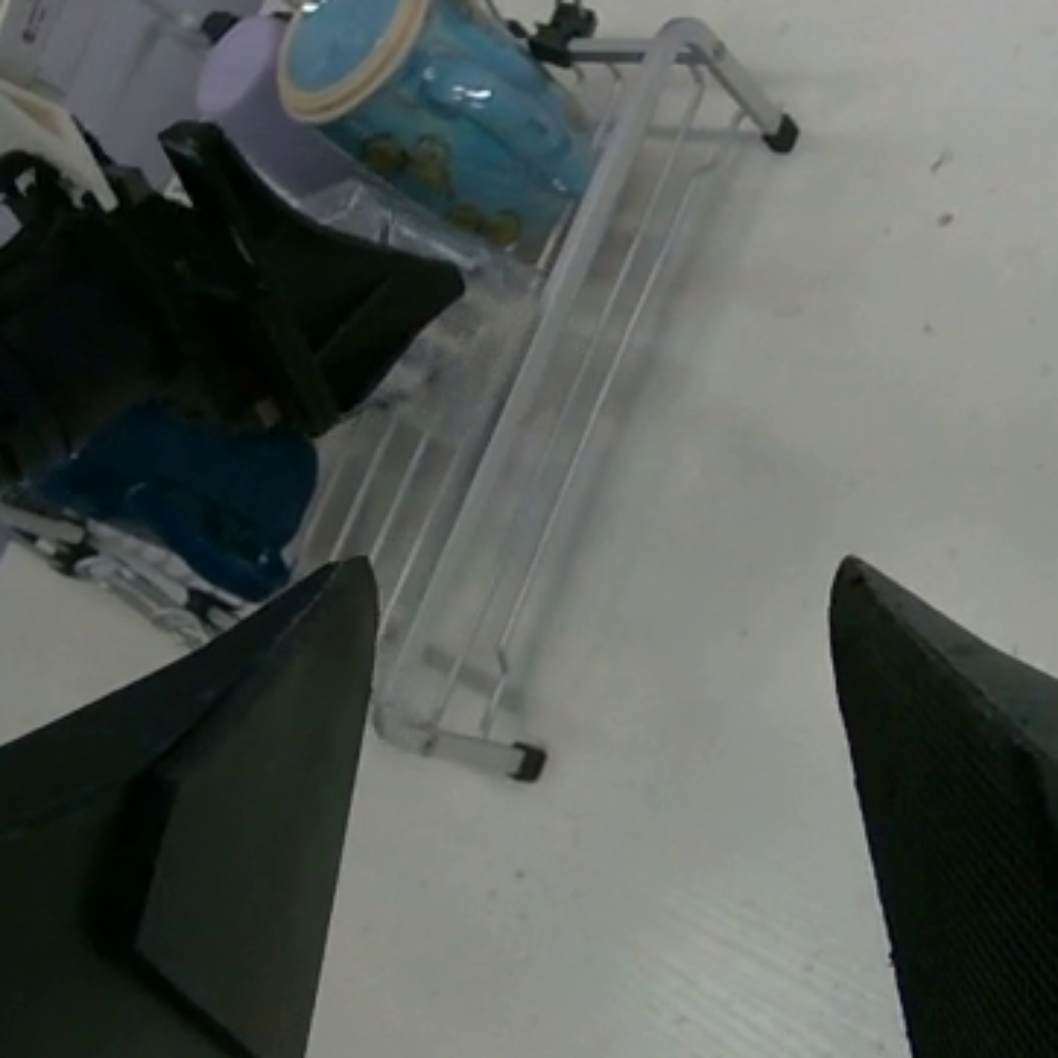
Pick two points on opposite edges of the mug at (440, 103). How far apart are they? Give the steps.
Physical size ≈ 7.7 cm
Opposite edges: (374, 174), (506, 33)
Size in pixels = sqrt((506 - 374)^2 + (174 - 33)^2) = 193 px
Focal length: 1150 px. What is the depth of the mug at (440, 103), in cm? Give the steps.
Depth = focal length * physical size / size in pixels = 1150 * 7.7 / 193 = 45.9 cm
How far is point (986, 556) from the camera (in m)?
0.401
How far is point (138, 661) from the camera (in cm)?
64.1
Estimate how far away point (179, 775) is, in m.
0.083
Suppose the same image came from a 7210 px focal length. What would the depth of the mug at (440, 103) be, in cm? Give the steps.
Depth = focal length * physical size / size in pixels = 7210 * 7.7 / 193 = 287.7 cm
